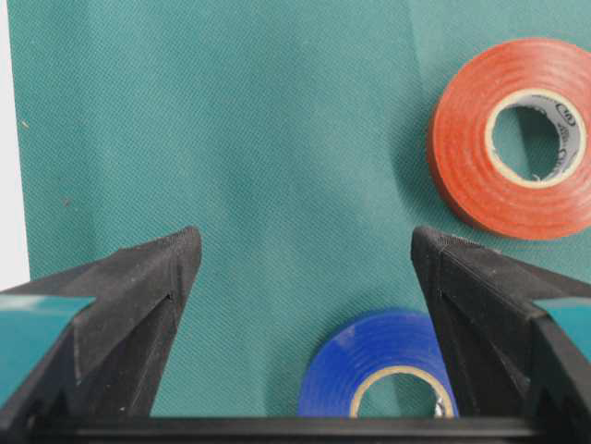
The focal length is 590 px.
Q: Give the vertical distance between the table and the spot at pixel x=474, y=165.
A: Its height is 1.8 centimetres.
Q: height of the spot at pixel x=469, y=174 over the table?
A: It's 1.7 centimetres up.
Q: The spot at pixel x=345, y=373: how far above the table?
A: It's 1.7 centimetres up.
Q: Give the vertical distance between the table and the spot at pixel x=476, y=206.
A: Its height is 1.7 centimetres.
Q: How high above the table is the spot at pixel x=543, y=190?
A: Its height is 1.8 centimetres.
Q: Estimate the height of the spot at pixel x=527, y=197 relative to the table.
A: It's 1.8 centimetres up.
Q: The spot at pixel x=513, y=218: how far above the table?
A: It's 1.7 centimetres up.
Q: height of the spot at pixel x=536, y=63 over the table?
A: It's 1.9 centimetres up.
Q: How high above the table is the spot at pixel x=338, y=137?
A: Its height is 0.0 centimetres.
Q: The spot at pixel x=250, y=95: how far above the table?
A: It's 0.0 centimetres up.
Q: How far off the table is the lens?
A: It's 23.4 centimetres up.
